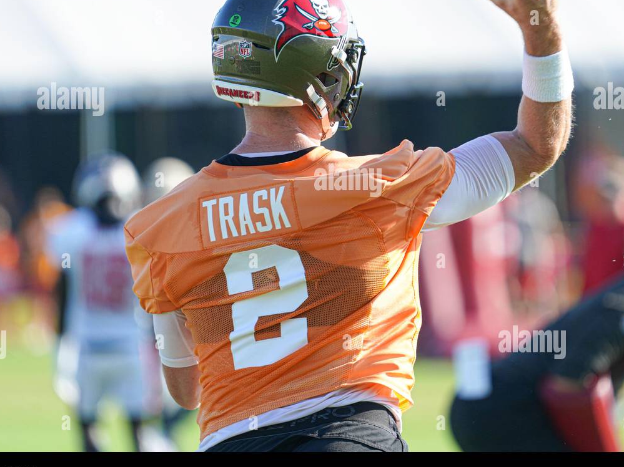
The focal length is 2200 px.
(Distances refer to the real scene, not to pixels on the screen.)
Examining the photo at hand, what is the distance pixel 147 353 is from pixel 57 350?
75cm

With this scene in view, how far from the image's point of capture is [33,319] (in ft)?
118

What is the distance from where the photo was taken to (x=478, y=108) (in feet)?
153

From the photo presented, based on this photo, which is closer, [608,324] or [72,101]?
[608,324]

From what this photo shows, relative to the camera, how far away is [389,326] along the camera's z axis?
17.5ft

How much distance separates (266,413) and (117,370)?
11058 mm

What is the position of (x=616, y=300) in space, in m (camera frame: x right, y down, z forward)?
(1.57, 0.34, 11.29)

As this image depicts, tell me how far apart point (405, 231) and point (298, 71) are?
566mm

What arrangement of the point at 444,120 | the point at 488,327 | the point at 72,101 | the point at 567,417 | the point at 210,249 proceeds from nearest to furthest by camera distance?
1. the point at 210,249
2. the point at 567,417
3. the point at 488,327
4. the point at 72,101
5. the point at 444,120

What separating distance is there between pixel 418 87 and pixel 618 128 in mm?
12654

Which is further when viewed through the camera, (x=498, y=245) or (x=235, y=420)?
(x=498, y=245)

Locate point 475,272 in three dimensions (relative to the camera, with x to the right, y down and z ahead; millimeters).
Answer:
(1971, 467, 26478)

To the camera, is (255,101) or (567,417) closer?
(255,101)

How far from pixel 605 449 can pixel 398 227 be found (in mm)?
4635

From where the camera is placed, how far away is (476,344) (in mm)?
11463

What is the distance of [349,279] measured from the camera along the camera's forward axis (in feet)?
17.0

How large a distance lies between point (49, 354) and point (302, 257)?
82.4ft

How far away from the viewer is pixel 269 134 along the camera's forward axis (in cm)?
555

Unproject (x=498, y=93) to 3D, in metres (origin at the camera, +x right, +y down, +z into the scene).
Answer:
(3.94, -2.95, 46.29)

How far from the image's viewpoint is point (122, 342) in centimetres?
1630

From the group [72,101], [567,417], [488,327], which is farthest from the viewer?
[72,101]

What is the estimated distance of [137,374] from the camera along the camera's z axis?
16207mm

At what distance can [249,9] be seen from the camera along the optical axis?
5.62 metres
